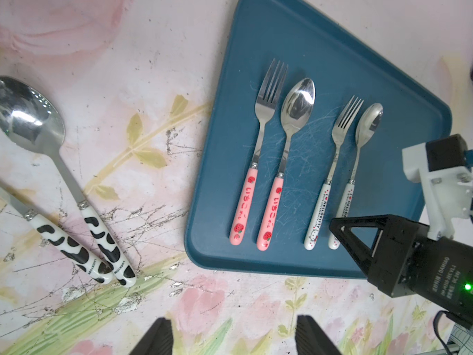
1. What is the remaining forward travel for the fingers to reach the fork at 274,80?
0.201 m.
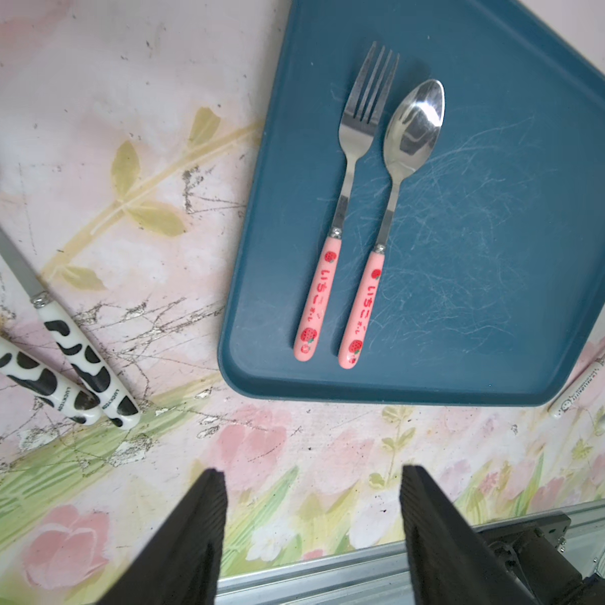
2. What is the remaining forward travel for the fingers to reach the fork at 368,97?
0.163 m.
